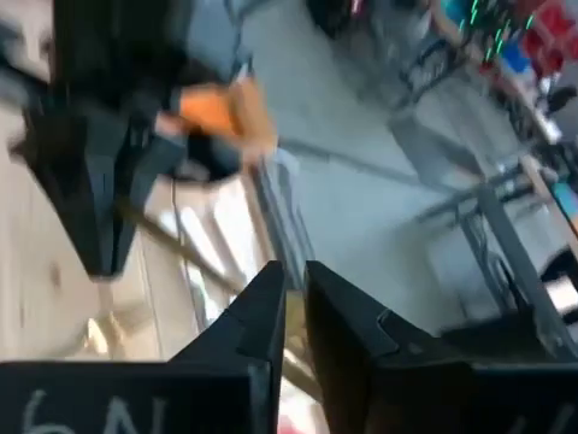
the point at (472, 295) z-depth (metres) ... 3.13
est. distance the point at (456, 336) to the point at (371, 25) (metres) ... 2.78
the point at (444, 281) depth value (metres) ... 2.91
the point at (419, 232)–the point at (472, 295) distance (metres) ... 0.69
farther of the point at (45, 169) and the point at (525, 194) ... point at (525, 194)
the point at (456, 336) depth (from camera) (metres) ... 2.39
